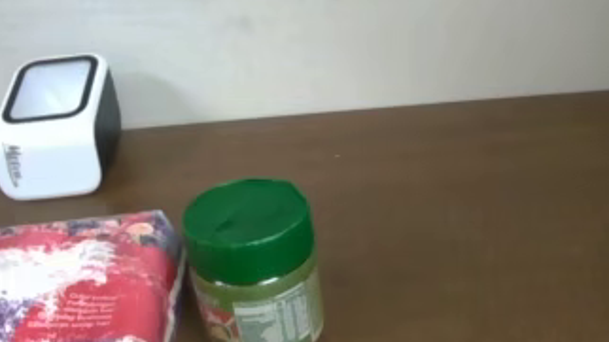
Distance to pixel (104,135) exceeds distance to pixel (294,229) by how much?

About 24.5 cm

the depth at pixel (513,82)?

About 61.3 cm

Camera distance of pixel (328,136)?

About 58.4 cm

Estimate the distance from the camera to pixel (63,246).

About 35.2 cm

At what distance from the camera does pixel (205,2) appear?

About 58.3 cm

I want to know how far pixel (205,2) is from pixel (104,135).

About 15.6 cm

